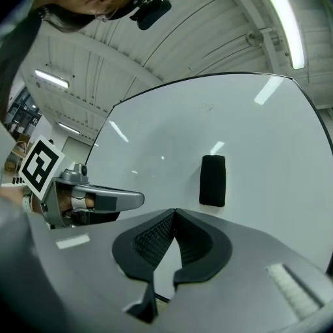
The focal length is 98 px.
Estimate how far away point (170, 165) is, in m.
0.274
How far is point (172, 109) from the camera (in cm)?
35.2
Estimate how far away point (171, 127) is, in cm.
32.0
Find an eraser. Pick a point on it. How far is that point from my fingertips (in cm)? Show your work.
Where the fingertips would meet: pixel (172, 210), depth ≈ 10.7 cm
Eraser: pixel (212, 181), depth ≈ 20.5 cm
Forward = object depth - fingertip depth = 20.5 - 10.7 = 9.8 cm
Right of the fingertips ≈ 8.3 cm
Down from the fingertips ≈ -1.8 cm
Straight-line distance = √(forward² + right² + down²) = √(9.8² + 8.3² + (-1.8)²) = 13.0 cm
